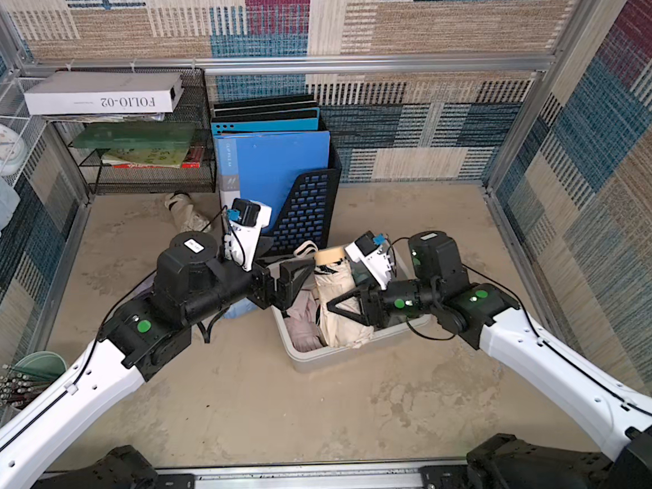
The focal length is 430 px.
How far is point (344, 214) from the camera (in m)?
1.191
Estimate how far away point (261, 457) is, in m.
0.795
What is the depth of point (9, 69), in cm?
92.8
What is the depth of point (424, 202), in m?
1.212
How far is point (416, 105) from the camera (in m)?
1.081
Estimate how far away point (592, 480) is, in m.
0.471
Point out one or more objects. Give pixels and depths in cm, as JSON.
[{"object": "green book on shelf", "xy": [104, 136], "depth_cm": 99.4}, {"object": "green pen cup", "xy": [34, 364], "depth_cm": 77.6}, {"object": "teal file folder", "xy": [306, 119], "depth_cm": 96.3}, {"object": "black wire shelf rack", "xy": [173, 152], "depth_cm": 104.0}, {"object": "red and green book", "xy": [191, 158], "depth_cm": 103.9}, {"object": "white FOLIO-02 box", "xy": [149, 93], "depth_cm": 80.5}]
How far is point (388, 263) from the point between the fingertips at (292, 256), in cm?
16.1
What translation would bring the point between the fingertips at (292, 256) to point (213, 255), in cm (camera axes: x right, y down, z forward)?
-9.9, -1.2, -17.1
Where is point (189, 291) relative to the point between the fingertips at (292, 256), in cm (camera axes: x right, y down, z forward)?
-13.0, 3.3, -15.6
